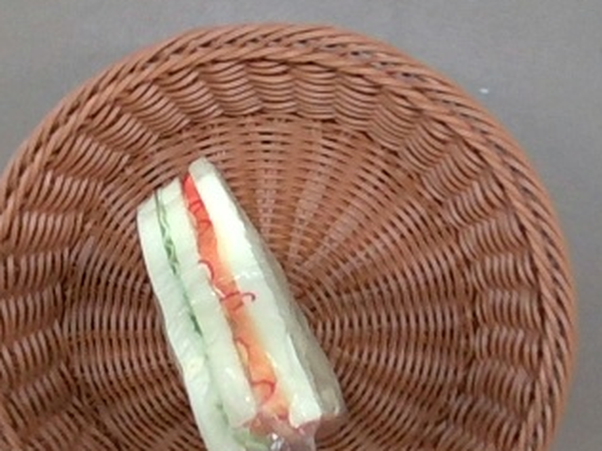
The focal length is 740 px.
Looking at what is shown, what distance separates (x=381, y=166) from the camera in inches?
15.19

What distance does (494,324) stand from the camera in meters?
0.38

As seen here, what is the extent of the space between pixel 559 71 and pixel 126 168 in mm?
228

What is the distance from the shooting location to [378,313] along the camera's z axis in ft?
1.28

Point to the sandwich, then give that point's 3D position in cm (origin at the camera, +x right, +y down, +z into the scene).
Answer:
(229,335), at (-2.9, 4.5, 29.9)

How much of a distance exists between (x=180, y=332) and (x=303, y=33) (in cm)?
14.1

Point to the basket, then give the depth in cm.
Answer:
[452,214], 38.6 cm

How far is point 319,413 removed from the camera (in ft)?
0.92

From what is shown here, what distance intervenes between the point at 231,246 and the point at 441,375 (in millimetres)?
146

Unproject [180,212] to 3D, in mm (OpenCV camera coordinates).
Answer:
(-57, -6, 349)

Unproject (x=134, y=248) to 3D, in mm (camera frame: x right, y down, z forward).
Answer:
(-88, 12, 386)

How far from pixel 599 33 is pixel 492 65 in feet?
0.18

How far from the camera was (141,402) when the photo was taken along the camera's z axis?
1.292 feet

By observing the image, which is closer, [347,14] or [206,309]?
[206,309]

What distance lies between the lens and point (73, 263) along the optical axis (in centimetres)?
38.8

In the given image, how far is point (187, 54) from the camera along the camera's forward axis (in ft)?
1.10

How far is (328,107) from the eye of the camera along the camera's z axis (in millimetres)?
373

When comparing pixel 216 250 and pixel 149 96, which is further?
pixel 149 96

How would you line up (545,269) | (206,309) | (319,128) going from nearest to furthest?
(206,309) < (545,269) < (319,128)
